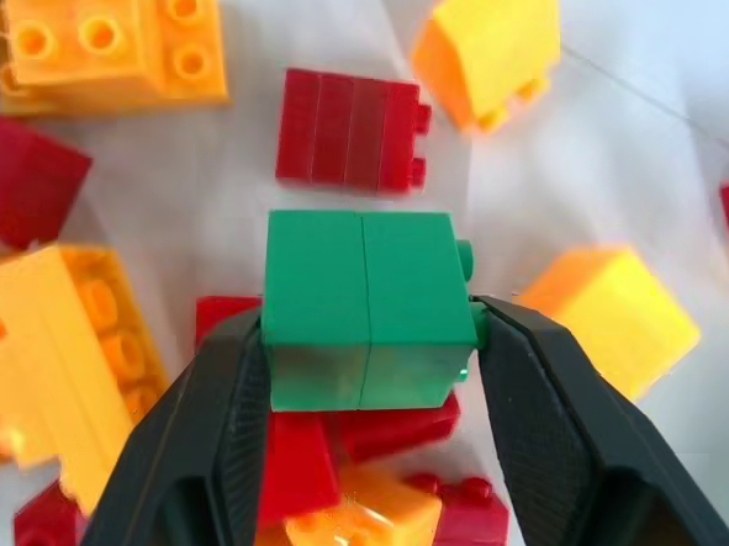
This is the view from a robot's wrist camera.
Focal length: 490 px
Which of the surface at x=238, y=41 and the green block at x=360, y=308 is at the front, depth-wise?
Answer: The green block at x=360, y=308.
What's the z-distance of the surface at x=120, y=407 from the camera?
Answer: The surface at x=120, y=407 sits about 10.1 centimeters away.
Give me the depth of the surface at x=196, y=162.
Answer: Roughly 13.5 centimeters.
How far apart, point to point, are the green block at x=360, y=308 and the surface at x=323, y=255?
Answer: approx 1.5 centimeters
